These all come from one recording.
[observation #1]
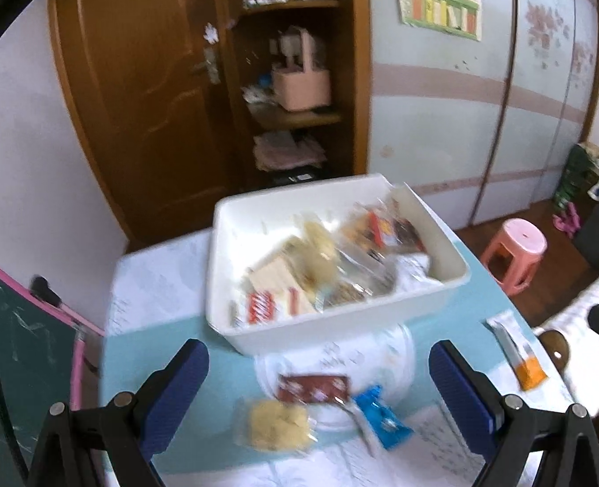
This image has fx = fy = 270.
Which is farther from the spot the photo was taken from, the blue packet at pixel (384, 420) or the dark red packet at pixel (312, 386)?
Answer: The dark red packet.
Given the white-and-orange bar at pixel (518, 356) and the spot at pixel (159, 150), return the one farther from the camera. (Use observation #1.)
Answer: The spot at pixel (159, 150).
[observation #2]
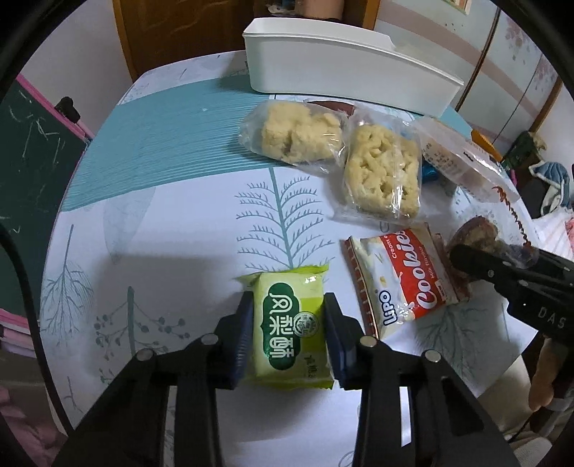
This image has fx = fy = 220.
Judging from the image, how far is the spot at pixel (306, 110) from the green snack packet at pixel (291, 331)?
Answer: 17.1 cm.
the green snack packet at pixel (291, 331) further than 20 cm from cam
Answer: No.
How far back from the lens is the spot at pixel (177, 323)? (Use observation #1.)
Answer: 37.7 cm.
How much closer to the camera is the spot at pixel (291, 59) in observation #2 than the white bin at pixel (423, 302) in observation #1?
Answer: 11.3 cm.
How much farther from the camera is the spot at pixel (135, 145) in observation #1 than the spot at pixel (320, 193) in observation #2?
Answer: 104.6 cm.
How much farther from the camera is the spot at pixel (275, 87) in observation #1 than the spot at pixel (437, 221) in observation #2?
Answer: 81.7 cm.
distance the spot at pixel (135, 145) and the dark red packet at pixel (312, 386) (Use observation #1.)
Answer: 147.1 cm.
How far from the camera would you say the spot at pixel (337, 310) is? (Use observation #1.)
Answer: 27.3 cm.
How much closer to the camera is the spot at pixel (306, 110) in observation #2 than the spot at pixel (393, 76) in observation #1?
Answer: 57.5 cm.
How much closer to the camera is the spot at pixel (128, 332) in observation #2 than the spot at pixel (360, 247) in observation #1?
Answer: 25.9 cm.
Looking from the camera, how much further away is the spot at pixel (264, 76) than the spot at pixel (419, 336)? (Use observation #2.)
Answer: 8.7 cm.
